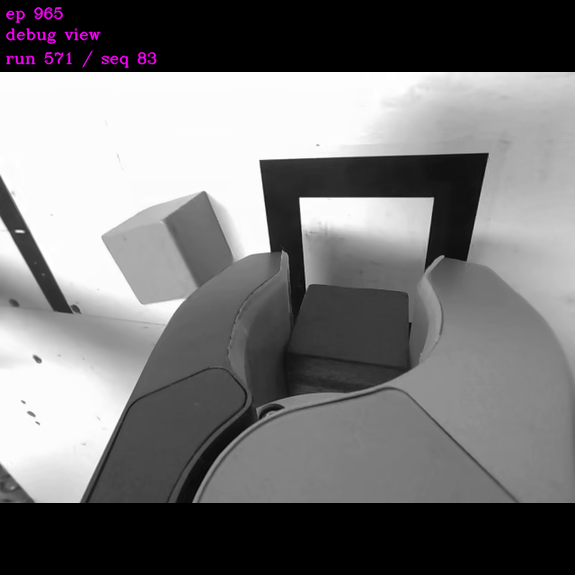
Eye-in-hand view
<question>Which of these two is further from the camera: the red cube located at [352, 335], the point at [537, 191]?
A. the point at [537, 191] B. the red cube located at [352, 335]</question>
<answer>A. the point at [537, 191]</answer>
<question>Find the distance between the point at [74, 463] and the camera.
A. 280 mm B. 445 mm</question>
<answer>B. 445 mm</answer>
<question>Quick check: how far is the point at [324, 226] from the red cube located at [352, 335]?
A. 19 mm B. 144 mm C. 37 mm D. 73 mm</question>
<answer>D. 73 mm</answer>
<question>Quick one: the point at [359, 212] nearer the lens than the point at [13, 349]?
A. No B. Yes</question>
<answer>B. Yes</answer>
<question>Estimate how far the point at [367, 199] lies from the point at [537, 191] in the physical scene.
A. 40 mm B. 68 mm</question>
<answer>B. 68 mm</answer>
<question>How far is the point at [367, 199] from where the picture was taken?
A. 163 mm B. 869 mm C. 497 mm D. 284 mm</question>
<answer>A. 163 mm</answer>
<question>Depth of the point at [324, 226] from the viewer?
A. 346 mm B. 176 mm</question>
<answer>B. 176 mm</answer>
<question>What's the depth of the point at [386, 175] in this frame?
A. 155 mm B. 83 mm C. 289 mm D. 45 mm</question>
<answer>A. 155 mm</answer>
